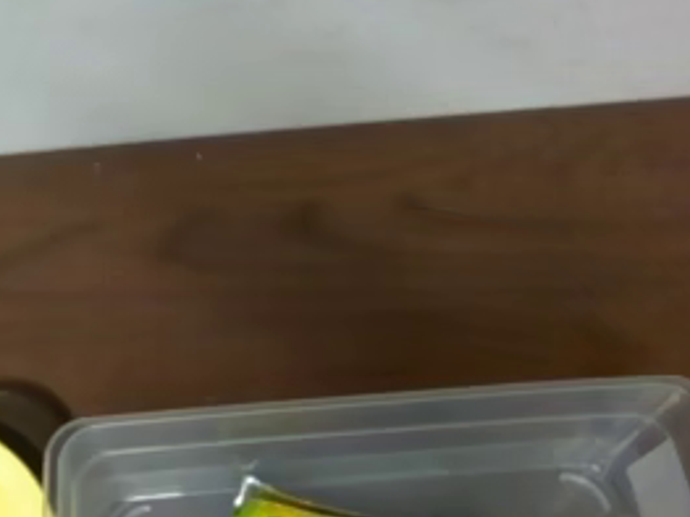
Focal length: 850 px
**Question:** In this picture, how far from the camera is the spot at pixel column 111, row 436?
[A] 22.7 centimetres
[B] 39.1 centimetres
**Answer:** [B] 39.1 centimetres

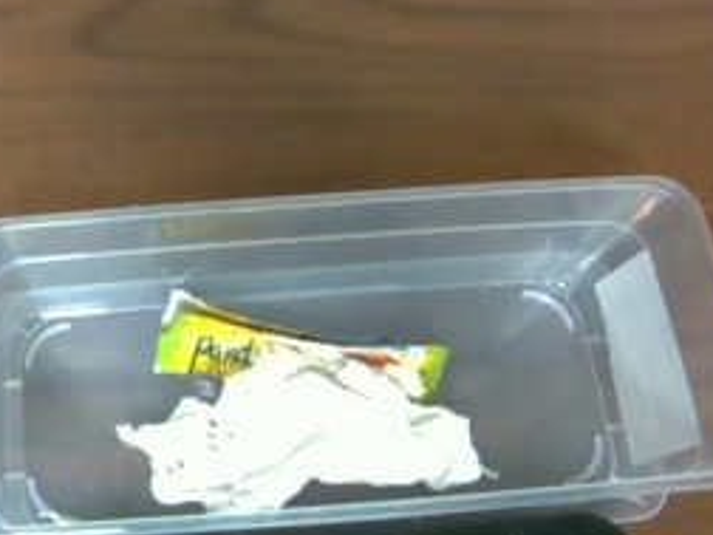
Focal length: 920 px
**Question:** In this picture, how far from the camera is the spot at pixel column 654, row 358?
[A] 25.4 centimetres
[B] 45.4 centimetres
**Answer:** [B] 45.4 centimetres

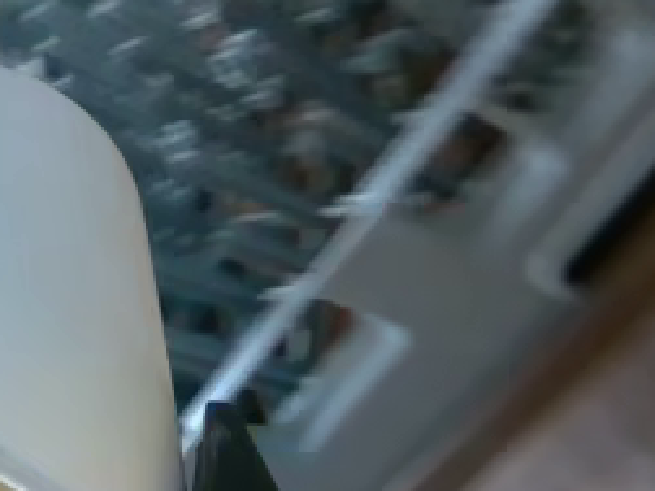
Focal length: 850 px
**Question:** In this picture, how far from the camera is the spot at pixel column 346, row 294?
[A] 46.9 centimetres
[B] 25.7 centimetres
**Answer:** [B] 25.7 centimetres

